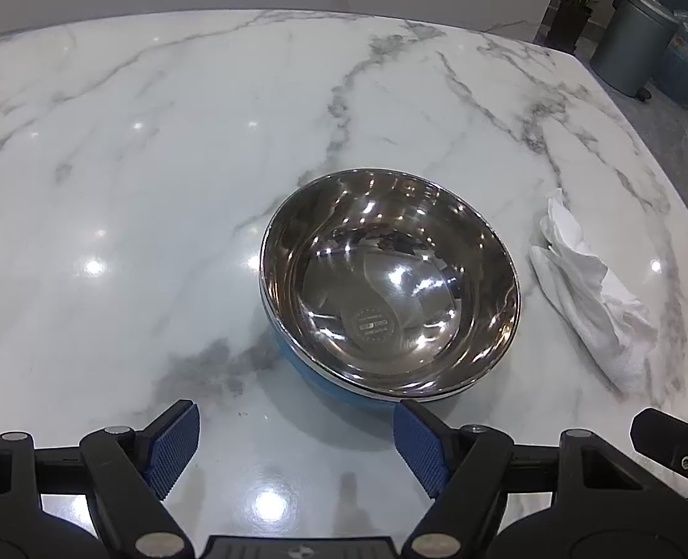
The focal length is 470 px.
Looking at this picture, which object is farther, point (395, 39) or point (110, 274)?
point (395, 39)

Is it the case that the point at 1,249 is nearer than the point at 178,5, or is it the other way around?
the point at 1,249

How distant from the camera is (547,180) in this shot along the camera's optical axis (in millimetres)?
379

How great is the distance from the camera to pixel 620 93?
4.662 ft

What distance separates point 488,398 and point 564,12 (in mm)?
1677

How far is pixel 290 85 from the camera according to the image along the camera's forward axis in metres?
0.384

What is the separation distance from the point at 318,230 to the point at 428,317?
0.230 ft

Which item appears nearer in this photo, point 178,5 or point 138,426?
point 138,426

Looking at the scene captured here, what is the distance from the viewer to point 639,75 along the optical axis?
1346 mm

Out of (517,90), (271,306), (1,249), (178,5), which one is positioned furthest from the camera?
(178,5)

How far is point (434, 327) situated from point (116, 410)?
0.544 feet

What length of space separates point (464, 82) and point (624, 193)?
0.195 meters

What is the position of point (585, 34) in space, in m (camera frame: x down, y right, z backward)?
(-0.959, 0.968, -1.489)

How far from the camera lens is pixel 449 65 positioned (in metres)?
0.457

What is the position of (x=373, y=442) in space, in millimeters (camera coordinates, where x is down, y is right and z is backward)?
(82, 16, -229)

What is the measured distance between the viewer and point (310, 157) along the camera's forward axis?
0.335m

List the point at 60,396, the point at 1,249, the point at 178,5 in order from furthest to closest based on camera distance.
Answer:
the point at 178,5 → the point at 1,249 → the point at 60,396

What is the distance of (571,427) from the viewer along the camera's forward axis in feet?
0.832

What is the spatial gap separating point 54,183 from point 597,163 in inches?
18.98

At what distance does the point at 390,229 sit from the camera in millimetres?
247

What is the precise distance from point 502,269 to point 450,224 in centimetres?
3.7

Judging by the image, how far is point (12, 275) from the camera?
0.238 meters

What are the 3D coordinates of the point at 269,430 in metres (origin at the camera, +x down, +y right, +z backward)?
(0.075, -0.036, -0.223)
